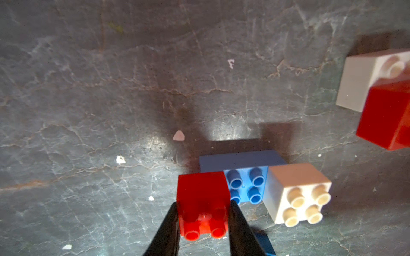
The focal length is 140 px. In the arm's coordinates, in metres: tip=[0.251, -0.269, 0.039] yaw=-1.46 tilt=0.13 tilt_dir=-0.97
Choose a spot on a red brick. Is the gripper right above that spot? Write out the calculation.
Red brick: pixel (203, 190)
Where the gripper would land: (203, 209)
Gap right in the image ≈ 0.000 m
Gap up in the image ≈ 0.017 m
Image right, in the arm's axes = (cos(yaw), sin(yaw)) = (cos(-1.46), sin(-1.46)) = (0.111, -0.994)
Image up, in the arm's axes = (-sin(yaw), cos(yaw)) = (0.994, 0.111)
Move = gap right · image right + gap up · image up = 0.000 · (0.111, -0.994) + 0.017 · (0.994, 0.111) = (0.017, 0.002) m
New position = tip + move = (0.251, -0.269) + (0.017, 0.002) = (0.268, -0.267) m
Length of the move = √(0.017² + 0.002²) = 0.017 m
Lined up (within 0.02 m)? 0.017 < 0.02, so yes
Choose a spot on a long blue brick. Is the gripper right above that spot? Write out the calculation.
Long blue brick: pixel (243, 183)
Where the gripper would land: (203, 209)
Gap right in the image ≈ 0.031 m
Gap up in the image ≈ 0.007 m
Image right, in the arm's axes = (cos(yaw), sin(yaw)) = (cos(-1.46), sin(-1.46)) = (0.111, -0.994)
Image up, in the arm's axes = (-sin(yaw), cos(yaw)) = (0.994, 0.111)
Move = gap right · image right + gap up · image up = 0.031 · (0.111, -0.994) + 0.007 · (0.994, 0.111) = (0.010, -0.030) m
New position = tip + move = (0.251, -0.269) + (0.010, -0.030) = (0.261, -0.299) m
Length of the move = √(0.010² + (-0.030)²) = 0.032 m
Lined up (within 0.02 m)? 0.032 ≥ 0.02, so no
